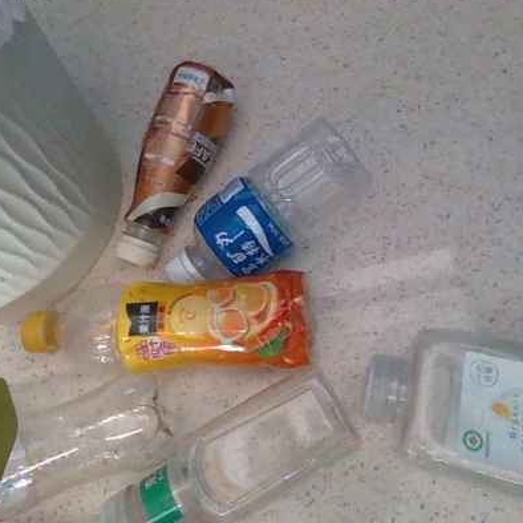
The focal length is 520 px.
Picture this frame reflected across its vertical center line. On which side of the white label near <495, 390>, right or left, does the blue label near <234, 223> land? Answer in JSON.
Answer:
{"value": "right"}
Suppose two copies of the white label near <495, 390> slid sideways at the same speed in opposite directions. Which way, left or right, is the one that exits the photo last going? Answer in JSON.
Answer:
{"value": "left"}
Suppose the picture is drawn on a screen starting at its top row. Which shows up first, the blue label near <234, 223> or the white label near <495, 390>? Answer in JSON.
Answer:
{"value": "the blue label"}
